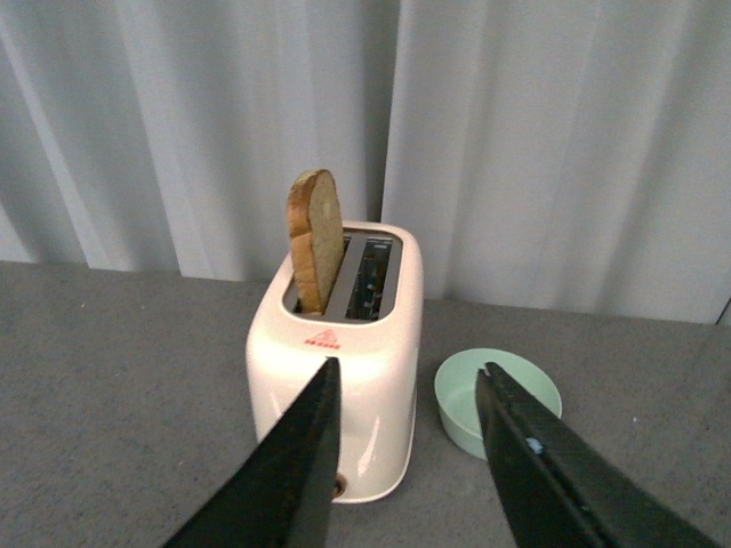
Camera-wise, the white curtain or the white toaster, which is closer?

The white toaster

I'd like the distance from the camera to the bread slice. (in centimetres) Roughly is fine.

35 cm

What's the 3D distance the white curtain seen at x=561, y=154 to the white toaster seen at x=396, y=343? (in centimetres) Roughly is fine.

34 cm

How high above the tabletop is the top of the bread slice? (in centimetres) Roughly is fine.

24 cm

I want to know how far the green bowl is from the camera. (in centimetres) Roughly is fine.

48 cm

